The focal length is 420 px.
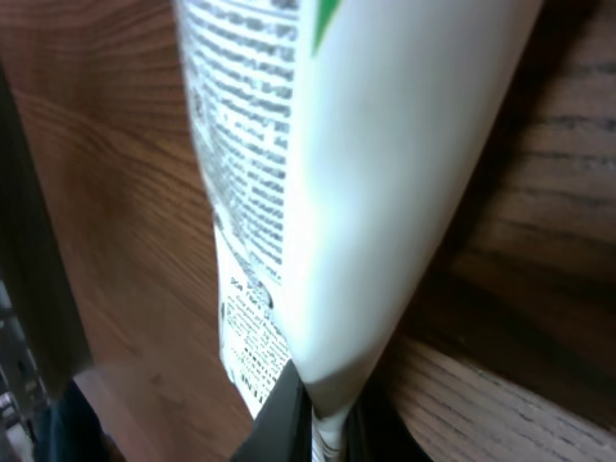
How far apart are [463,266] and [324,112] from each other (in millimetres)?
44

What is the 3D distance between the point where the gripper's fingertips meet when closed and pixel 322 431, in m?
0.011

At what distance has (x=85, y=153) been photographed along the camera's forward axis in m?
0.239

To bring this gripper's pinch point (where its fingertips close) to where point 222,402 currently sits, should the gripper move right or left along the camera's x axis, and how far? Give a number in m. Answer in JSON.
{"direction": "left", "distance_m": 0.047}

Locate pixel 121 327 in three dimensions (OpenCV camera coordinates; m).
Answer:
(-0.133, 0.069, 0.305)

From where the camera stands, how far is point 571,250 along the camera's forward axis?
69mm

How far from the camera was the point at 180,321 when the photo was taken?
21.6 cm

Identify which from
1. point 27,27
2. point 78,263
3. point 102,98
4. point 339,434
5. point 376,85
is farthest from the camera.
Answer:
point 78,263

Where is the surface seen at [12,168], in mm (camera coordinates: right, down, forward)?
(-232, -49, 337)

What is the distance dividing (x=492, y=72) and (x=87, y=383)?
1.850 ft

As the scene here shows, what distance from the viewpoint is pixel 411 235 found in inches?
2.91

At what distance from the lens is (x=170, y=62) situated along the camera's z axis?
0.143 metres

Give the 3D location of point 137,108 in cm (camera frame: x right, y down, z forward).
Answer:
(-6.9, -5.0, 17.2)

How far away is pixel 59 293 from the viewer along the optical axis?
0.397 m

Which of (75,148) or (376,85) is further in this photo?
(75,148)

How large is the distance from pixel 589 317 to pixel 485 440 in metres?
0.044

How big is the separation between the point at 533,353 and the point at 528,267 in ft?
0.061

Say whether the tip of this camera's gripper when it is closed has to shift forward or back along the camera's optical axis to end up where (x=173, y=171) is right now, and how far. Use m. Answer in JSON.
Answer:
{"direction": "forward", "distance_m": 0.072}

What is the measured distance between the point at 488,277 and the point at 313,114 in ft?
0.157

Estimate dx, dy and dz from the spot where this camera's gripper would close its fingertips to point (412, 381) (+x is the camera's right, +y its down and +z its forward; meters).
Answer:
(0.023, 0.005, 0.013)

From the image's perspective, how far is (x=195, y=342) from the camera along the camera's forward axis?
0.690 ft

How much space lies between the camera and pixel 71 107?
230mm

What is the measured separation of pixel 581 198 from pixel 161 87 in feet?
0.458

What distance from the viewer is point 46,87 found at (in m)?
0.250

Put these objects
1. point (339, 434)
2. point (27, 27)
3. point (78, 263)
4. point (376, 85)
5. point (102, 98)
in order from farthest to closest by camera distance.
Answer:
1. point (78, 263)
2. point (27, 27)
3. point (102, 98)
4. point (339, 434)
5. point (376, 85)

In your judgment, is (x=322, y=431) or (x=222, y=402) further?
(x=222, y=402)

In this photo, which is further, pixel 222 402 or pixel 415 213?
pixel 222 402
